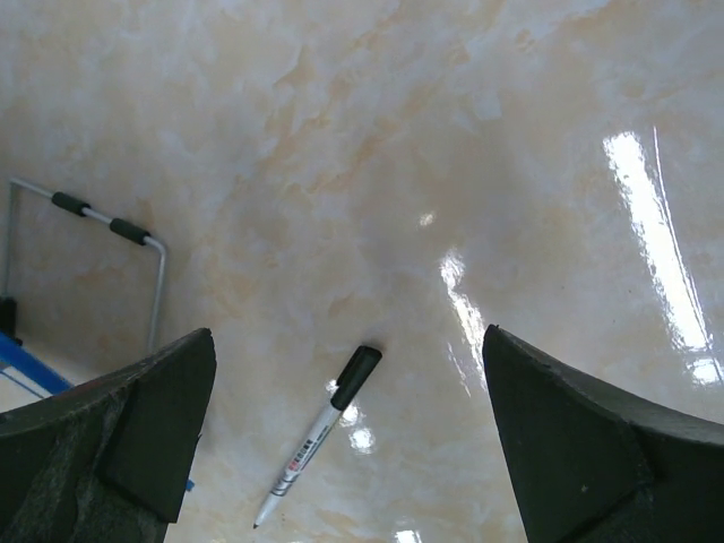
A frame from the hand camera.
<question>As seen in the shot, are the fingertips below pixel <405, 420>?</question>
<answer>no</answer>
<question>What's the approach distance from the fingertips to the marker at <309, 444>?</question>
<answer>16 millimetres</answer>
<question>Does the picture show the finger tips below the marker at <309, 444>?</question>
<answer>no</answer>
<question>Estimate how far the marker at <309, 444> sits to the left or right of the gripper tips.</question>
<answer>29 millimetres to the left</answer>
